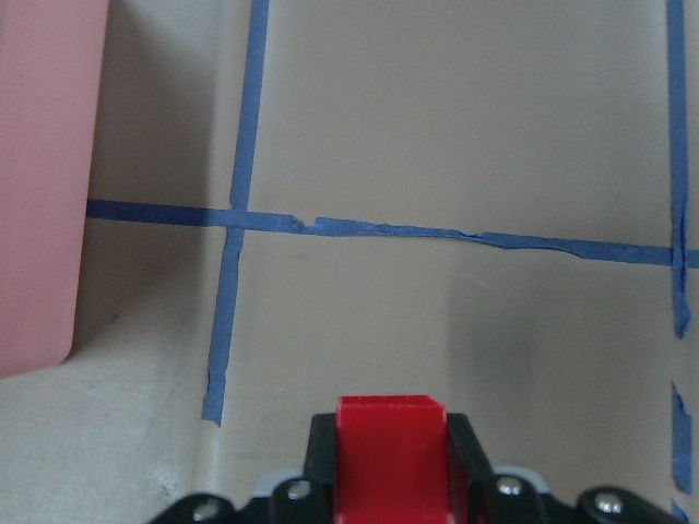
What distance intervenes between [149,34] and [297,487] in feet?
0.89

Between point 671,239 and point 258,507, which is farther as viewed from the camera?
point 671,239

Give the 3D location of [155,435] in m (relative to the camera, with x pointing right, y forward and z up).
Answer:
(-0.099, 0.257, -0.088)

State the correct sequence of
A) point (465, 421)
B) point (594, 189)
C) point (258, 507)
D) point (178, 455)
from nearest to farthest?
point (258, 507) → point (465, 421) → point (178, 455) → point (594, 189)

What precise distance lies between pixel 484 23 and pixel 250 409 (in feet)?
0.81

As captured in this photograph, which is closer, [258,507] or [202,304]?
[258,507]

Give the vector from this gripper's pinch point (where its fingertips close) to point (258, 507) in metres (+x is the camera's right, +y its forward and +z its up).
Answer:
(-0.031, -0.056, 0.007)

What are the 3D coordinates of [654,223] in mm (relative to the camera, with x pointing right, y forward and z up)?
(164, 274, 21)

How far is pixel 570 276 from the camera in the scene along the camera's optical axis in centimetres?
27.0

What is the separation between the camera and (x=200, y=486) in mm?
254

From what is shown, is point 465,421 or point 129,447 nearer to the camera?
point 465,421

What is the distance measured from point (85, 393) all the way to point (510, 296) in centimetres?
22.5

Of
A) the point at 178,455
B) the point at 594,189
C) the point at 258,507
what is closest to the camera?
the point at 258,507

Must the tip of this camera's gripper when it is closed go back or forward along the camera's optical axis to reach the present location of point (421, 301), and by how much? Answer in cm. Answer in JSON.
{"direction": "forward", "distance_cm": 10.7}

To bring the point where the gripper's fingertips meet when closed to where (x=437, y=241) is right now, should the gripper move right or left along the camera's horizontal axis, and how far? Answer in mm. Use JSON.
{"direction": "right", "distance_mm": 34}

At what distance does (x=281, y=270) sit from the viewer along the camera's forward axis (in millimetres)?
269

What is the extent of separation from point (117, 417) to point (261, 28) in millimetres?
224

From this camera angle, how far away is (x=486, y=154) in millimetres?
279

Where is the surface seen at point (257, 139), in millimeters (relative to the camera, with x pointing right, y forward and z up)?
(-52, 278, 67)

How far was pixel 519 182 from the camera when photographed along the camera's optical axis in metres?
0.28

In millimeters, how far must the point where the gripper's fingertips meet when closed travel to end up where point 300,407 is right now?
108

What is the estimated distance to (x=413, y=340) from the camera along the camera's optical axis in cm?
26.5

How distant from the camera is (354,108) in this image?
28.1cm

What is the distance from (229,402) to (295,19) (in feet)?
0.70

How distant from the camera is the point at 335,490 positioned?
0.396 feet

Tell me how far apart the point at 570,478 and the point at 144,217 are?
0.849 feet

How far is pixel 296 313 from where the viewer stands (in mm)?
266
